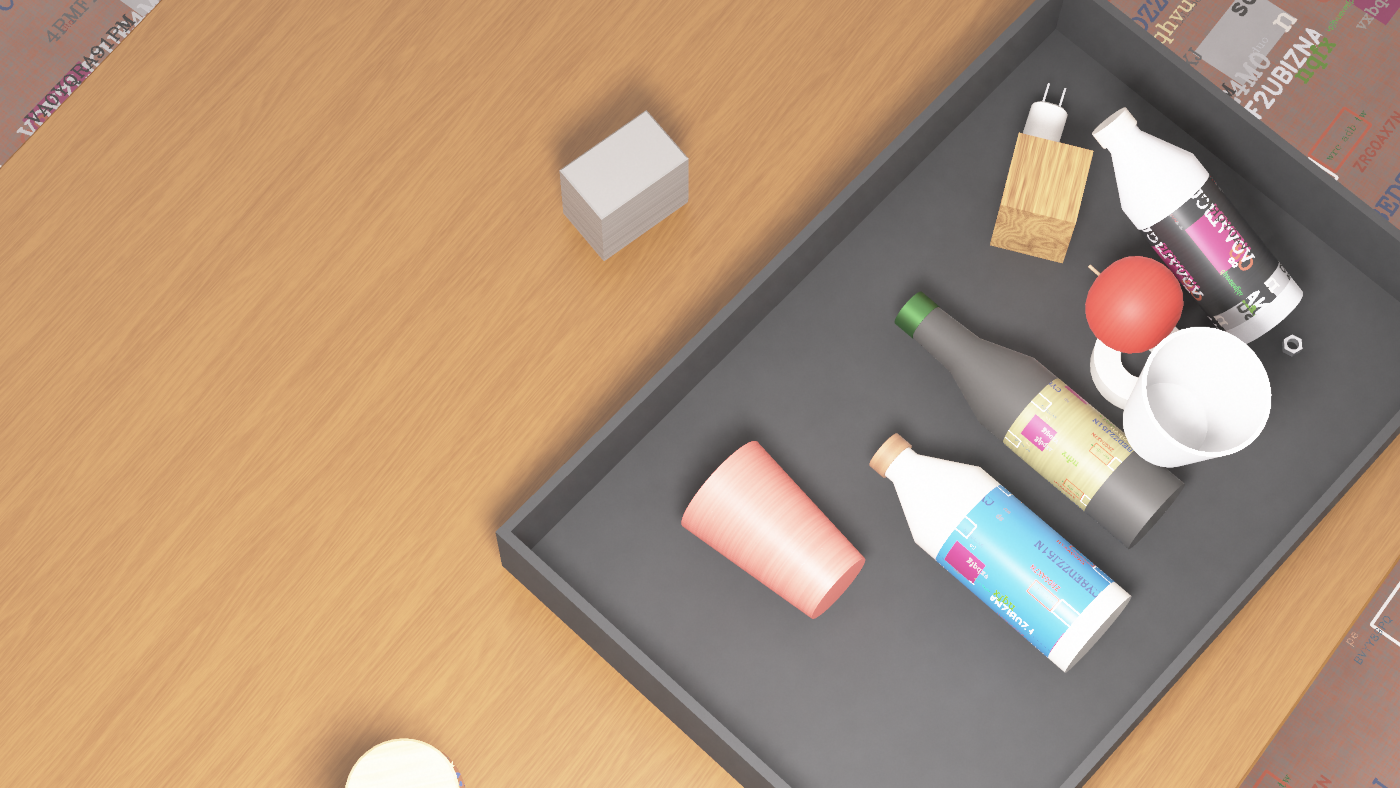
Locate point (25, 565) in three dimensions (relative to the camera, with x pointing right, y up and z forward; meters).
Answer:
(-0.474, -0.120, 1.891)

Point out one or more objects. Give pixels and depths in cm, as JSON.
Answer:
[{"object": "block", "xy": [1041, 197], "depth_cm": 192.2}]

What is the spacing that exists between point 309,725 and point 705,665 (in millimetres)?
275

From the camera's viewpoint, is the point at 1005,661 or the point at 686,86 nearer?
the point at 1005,661

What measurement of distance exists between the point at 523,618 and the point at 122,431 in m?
0.321

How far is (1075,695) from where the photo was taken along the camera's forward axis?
1861 mm

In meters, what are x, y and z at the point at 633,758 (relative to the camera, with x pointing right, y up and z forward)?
(-0.046, -0.250, 1.845)

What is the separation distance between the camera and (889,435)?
192.9 cm

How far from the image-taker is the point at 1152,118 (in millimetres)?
2024

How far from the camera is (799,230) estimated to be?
1.991m

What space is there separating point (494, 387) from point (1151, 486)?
18.60 inches

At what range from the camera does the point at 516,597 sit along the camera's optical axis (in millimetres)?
1886

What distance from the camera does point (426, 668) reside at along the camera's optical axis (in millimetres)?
1867

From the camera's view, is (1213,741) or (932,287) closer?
(1213,741)

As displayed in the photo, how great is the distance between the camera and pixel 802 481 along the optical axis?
75.43 inches

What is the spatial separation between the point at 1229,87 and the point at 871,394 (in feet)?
3.743

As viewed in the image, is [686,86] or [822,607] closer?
[822,607]

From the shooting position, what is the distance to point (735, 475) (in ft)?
6.022
